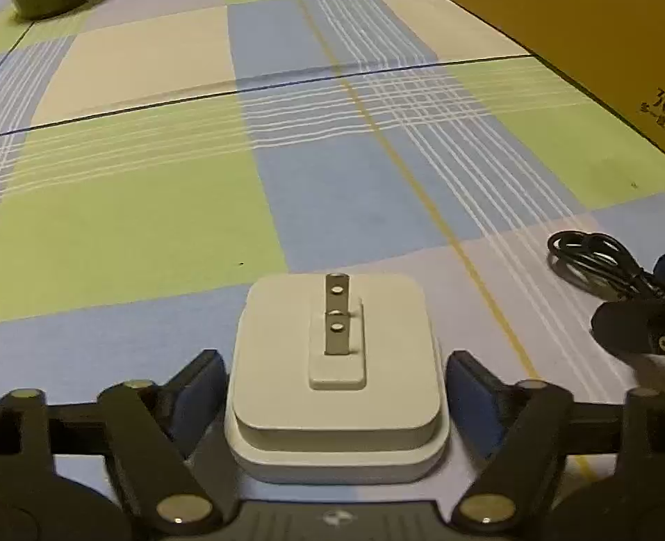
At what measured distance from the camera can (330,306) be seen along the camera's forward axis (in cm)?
13.6

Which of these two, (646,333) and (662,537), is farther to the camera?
(646,333)

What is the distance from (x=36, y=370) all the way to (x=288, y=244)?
0.115 metres

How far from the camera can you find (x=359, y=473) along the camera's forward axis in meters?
0.128

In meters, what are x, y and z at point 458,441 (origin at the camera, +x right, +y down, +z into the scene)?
(0.037, 0.050, 0.143)

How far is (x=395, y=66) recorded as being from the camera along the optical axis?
339mm

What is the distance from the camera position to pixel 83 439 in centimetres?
9.2

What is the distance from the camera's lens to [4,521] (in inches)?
2.04

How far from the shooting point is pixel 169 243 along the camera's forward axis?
0.220m

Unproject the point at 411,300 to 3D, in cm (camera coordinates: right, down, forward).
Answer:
(2.3, 0.9, 15.1)

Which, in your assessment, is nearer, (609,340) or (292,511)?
(292,511)

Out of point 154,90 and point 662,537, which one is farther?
point 154,90

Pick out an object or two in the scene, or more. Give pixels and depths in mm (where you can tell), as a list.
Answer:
- open cardboard box (625, 1): 249 mm
- white plug charger (389, 321): 145 mm
- cable (597, 265)

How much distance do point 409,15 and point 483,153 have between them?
0.215 meters

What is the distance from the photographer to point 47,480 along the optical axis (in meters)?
0.061

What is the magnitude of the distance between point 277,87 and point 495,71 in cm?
15.5

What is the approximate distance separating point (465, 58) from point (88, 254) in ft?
0.945

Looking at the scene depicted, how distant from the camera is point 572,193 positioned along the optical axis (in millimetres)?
239
